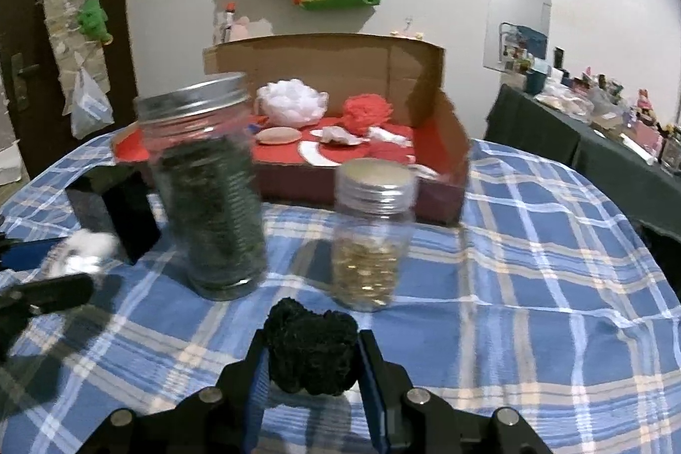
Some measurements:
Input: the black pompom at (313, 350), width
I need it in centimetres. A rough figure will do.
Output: Probably around 3 centimetres.
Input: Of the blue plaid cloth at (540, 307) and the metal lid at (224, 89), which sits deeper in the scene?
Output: The blue plaid cloth is further.
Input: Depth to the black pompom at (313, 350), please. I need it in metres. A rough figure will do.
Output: The camera is 0.10 metres from the black pompom at (313, 350).
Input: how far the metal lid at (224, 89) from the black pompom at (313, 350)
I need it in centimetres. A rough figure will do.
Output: 11 centimetres
